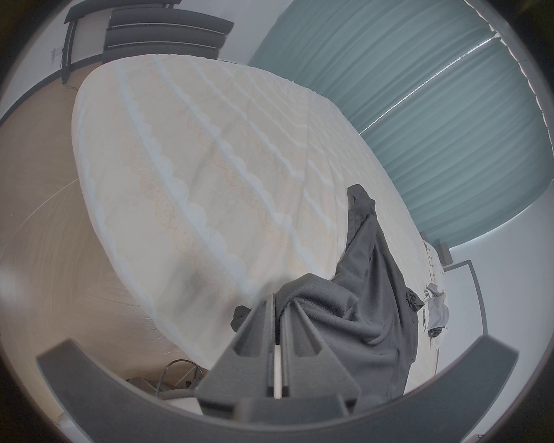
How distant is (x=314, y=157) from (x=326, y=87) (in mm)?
1600

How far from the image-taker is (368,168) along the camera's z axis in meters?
0.56

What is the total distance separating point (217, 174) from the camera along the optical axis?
144 millimetres

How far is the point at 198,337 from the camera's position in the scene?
3.62 inches

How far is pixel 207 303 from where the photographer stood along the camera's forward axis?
0.334ft

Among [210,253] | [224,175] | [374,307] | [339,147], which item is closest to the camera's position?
[210,253]

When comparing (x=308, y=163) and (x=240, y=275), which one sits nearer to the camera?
(x=240, y=275)

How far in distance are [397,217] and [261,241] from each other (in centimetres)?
71.5

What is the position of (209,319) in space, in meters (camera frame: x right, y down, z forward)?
(-0.052, 0.078, 0.099)

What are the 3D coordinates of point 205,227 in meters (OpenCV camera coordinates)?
(-0.060, 0.005, 0.119)

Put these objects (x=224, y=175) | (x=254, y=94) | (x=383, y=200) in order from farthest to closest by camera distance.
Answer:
(x=383, y=200), (x=254, y=94), (x=224, y=175)

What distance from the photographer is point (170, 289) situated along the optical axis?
3.64 inches

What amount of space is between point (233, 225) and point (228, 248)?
2.1cm

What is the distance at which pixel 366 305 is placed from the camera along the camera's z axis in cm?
19.6

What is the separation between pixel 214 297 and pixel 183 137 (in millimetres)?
163

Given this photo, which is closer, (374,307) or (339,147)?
(374,307)

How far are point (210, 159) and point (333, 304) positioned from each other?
191 mm

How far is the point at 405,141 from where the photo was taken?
102.9 cm

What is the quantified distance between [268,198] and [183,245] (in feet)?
0.33

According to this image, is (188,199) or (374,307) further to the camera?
(374,307)

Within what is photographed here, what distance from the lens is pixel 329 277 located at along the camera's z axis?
0.18 metres

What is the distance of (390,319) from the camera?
0.711 ft

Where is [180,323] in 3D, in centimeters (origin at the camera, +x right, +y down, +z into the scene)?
(-7.4, 7.9, 9.0)
